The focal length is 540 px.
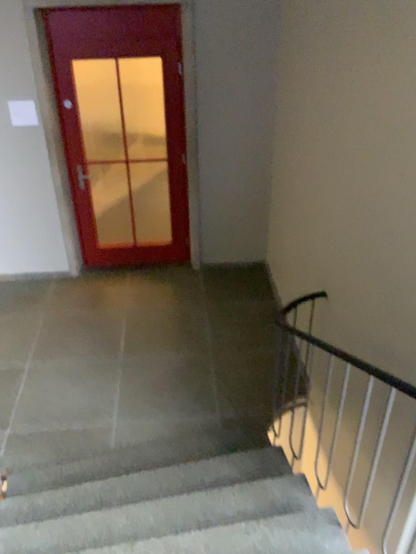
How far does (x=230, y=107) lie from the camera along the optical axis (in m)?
4.64

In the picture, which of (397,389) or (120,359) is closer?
(397,389)

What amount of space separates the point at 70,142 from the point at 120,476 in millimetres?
3031

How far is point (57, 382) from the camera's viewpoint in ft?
13.3

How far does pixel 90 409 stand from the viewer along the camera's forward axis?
3.83m

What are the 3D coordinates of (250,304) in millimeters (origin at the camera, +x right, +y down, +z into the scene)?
(383, 254, 4894)

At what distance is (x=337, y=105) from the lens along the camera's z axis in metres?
2.98

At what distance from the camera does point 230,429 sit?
356cm

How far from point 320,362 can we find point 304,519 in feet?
3.68

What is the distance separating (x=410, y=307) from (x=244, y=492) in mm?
1301

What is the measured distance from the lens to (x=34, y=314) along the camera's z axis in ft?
15.7

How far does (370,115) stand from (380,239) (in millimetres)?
589

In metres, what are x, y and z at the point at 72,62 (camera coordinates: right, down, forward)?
(-1.14, -1.80, 4.53)

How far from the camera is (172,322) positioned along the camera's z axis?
4706 millimetres

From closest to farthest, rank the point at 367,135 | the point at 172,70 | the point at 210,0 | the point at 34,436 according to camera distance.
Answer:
the point at 367,135, the point at 34,436, the point at 210,0, the point at 172,70

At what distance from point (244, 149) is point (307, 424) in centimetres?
252

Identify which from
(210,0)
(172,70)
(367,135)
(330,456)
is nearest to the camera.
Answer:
(367,135)

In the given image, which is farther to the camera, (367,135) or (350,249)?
(350,249)

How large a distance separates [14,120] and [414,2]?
347cm

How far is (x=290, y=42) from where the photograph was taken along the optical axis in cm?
393

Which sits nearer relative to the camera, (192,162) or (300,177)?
(300,177)

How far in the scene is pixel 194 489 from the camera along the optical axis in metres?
2.84

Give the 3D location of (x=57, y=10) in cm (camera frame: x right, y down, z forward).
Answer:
(-117, -207, 418)
